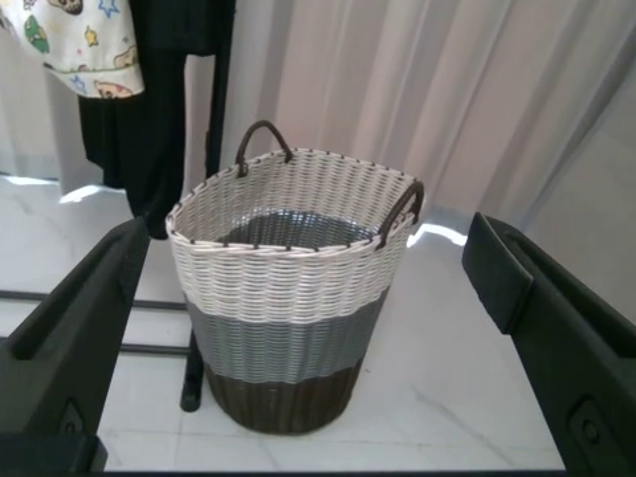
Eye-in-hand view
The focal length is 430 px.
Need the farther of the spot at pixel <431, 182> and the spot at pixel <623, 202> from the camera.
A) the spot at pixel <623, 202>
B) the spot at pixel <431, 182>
B

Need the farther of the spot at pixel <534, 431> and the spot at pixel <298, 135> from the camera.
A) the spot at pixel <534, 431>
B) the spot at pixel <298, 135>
B

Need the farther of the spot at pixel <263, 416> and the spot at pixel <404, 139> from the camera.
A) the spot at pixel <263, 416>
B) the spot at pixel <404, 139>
B

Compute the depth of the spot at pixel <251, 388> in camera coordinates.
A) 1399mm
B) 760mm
B

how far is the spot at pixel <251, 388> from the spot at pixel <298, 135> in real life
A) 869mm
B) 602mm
A

